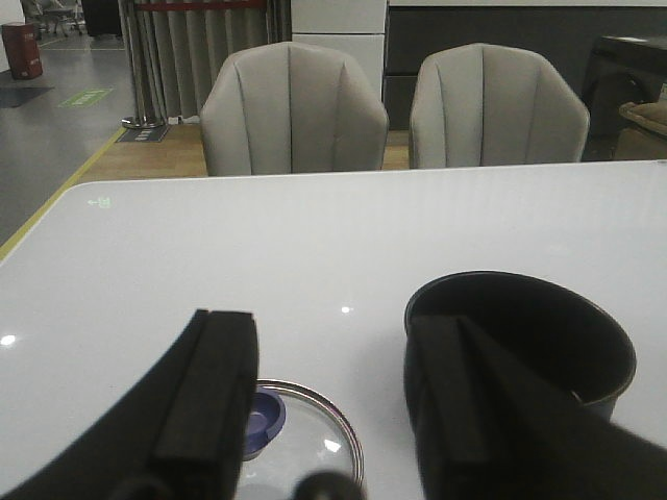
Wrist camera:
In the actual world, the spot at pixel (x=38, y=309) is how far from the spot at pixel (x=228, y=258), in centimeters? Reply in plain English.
Measured point to point, the spot at pixel (x=38, y=309) and the spot at pixel (x=228, y=258) are 21.9 centimeters apart.
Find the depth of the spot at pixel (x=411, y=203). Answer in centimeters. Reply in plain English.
The estimated depth of the spot at pixel (x=411, y=203) from the camera is 83.5 centimeters.
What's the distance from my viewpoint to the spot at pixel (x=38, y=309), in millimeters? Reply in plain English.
The z-distance from the camera to the spot at pixel (x=38, y=309) is 567 millimeters.
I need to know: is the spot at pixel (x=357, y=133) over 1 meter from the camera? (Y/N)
Y
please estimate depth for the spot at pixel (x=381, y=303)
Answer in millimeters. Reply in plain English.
The spot at pixel (x=381, y=303) lies at roughly 582 millimeters from the camera.
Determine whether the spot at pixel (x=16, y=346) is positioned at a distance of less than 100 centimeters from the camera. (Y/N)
Y
